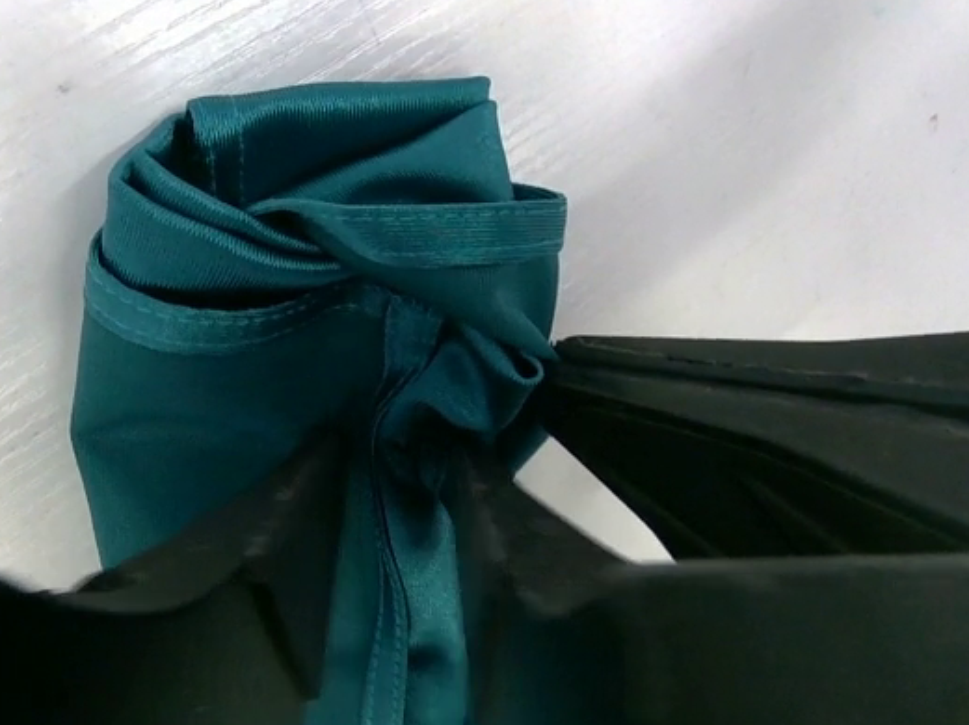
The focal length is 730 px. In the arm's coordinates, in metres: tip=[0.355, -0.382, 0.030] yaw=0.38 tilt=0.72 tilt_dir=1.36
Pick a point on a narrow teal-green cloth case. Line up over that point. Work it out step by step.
Narrow teal-green cloth case: pixel (317, 253)
Where the gripper would land: (395, 440)
Offset right in the picture ≈ -0.020 m
Offset up in the picture ≈ 0.042 m
Picture right, in the arm's axes = (cos(yaw), sin(yaw)) = (cos(0.38), sin(0.38)) = (0.929, 0.371)
Picture up, in the arm's axes = (-sin(yaw), cos(yaw)) = (-0.371, 0.929)
Move = offset right × picture right + offset up × picture up = -0.020 × (0.929, 0.371) + 0.042 × (-0.371, 0.929) = (-0.034, 0.032) m
Goal = tip + move = (0.355, -0.382) + (-0.034, 0.032) = (0.321, -0.350) m
Length of the move = √((-0.034)² + 0.032²) = 0.047 m
Lined up before the move (within 0.02 m)? 0.047 ≥ 0.02, so no
